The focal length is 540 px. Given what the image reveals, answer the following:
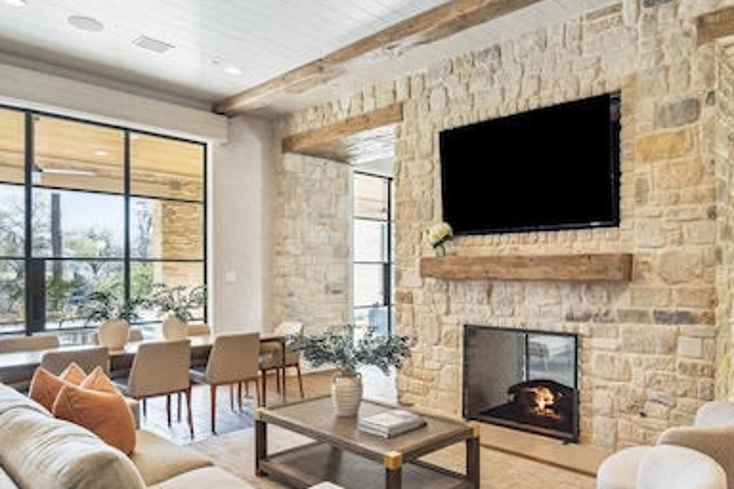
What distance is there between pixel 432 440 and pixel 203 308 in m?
4.40

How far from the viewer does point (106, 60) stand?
213 inches

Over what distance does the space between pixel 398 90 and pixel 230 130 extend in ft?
7.67

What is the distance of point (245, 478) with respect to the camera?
3330 mm

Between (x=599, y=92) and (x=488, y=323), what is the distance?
1956mm

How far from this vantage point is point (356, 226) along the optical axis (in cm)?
831

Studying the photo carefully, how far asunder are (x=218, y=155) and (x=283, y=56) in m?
1.98

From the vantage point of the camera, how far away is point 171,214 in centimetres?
641

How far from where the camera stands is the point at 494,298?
4342 mm

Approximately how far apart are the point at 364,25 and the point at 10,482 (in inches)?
146

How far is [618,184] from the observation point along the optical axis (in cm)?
365

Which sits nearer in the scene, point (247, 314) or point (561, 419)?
point (561, 419)

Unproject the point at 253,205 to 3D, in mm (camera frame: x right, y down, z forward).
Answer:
(-1321, -442, 6815)

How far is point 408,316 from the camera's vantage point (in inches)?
198

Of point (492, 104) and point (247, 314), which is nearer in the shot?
point (492, 104)

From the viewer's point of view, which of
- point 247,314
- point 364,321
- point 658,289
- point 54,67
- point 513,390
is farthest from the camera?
point 364,321

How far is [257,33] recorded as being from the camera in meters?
4.55

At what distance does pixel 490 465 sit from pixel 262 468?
4.78ft

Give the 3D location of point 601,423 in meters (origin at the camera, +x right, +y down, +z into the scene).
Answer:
(1.69, 1.29, 3.60)

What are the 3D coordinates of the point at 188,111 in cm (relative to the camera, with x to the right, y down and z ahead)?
(-185, -138, 620)

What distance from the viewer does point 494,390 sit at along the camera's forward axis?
175 inches

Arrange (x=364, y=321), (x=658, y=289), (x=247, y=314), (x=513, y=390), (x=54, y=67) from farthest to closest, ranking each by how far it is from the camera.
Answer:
(x=364, y=321)
(x=247, y=314)
(x=54, y=67)
(x=513, y=390)
(x=658, y=289)
